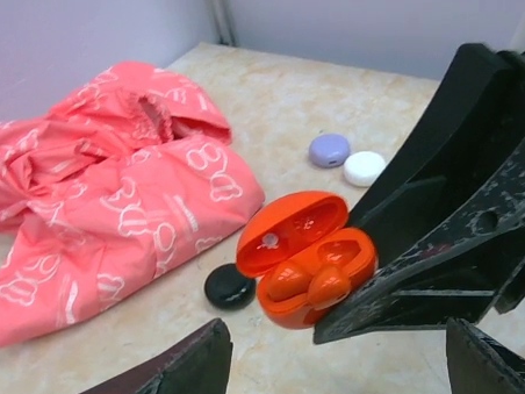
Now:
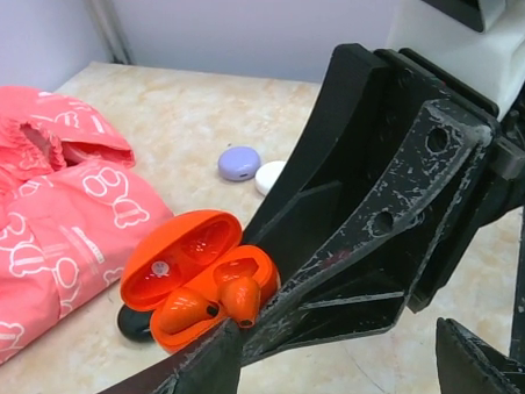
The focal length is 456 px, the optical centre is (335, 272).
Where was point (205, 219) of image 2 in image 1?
[317, 199]
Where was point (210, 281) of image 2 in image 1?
[314, 258]
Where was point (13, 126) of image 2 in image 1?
[132, 98]
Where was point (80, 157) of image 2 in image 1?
[185, 131]
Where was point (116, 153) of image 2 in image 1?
[216, 131]
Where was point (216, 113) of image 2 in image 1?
[311, 99]
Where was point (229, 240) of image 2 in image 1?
[335, 221]
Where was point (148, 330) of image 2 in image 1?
[230, 299]
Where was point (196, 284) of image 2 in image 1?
[301, 258]
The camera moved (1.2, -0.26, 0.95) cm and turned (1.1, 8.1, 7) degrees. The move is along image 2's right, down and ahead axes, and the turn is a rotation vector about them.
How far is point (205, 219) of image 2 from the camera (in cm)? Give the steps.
Match in image 1: (317, 199)
Lens distortion: small
With the camera's turn undone = (317, 199) rotated by (-1.1, -8.1, -7) degrees = (244, 214)
Disparity in x = 244 − 205 = 39 px
Pixels from centre = 244 − 335 = -91 px
Depth = (focal length × move right − pixels from centre × move ahead) ÷ disparity = (456 × 1.2 − (-91) × 0.95) ÷ 39 = (547.2 − (-86.45)) ÷ 39 = 633.65 ÷ 39 = 16.2 cm
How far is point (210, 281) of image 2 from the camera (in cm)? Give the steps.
Match in image 1: (314, 258)
Lens distortion: small
With the camera's turn undone = (314, 258) rotated by (-1.1, -8.1, -7) degrees = (248, 273)
Disparity in x = 248 − 210 = 38 px
Pixels from centre = 248 − 335 = -87 px
Depth = (focal length × move right − pixels from centre × move ahead) ÷ disparity = (456 × 1.2 − (-87) × 0.95) ÷ 38 = (547.2 − (-82.65)) ÷ 38 = 629.85 ÷ 38 = 16.6 cm
